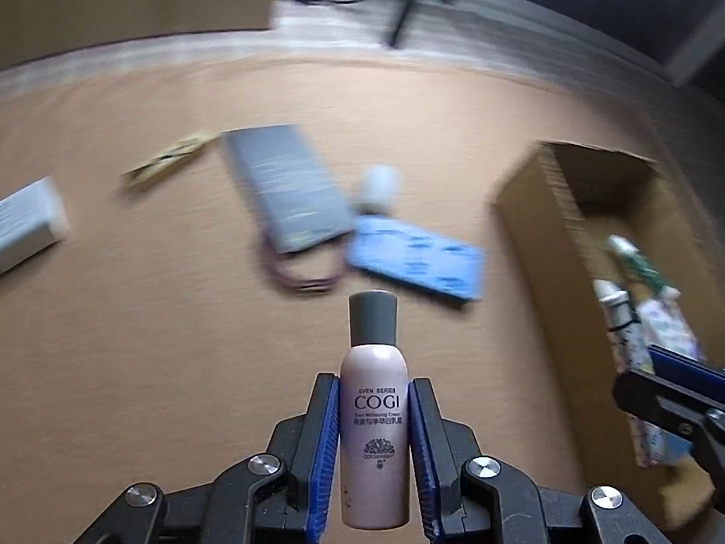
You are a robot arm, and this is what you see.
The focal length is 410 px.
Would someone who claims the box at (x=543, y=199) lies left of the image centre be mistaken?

yes

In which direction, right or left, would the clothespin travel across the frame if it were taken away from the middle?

left

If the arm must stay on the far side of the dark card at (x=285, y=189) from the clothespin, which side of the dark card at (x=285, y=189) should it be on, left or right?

right

